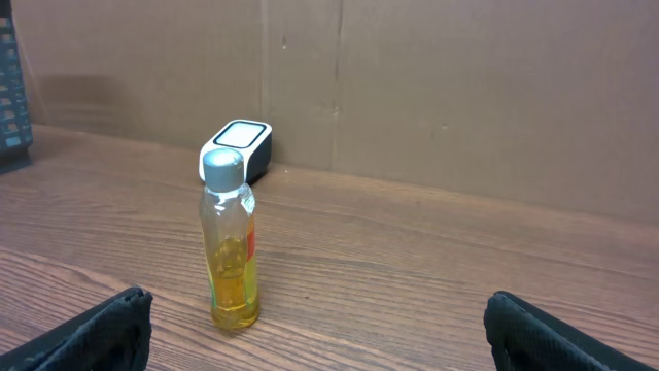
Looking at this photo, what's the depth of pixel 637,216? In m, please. Roughly 0.542 m
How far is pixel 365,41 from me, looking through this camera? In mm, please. Roughly 553 mm
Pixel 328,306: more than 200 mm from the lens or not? Yes
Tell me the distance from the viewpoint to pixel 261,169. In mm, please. Roughly 596 mm
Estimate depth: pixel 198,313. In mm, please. Roughly 322 mm
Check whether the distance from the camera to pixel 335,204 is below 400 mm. No
